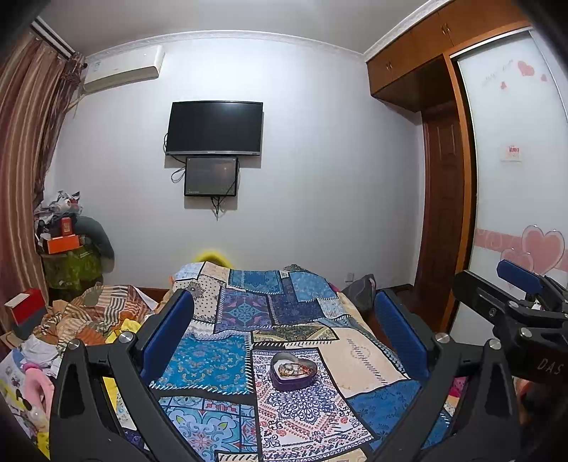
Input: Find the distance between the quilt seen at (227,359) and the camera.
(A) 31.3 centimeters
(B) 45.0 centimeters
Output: B
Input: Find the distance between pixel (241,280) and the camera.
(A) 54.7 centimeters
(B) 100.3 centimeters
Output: B
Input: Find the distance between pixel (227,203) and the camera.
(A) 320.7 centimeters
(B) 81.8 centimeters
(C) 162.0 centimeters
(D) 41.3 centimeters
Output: C
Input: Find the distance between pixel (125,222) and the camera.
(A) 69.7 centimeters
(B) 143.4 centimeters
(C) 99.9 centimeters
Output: B
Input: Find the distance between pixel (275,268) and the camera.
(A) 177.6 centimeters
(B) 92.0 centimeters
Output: A
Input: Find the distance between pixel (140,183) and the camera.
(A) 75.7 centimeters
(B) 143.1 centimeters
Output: B
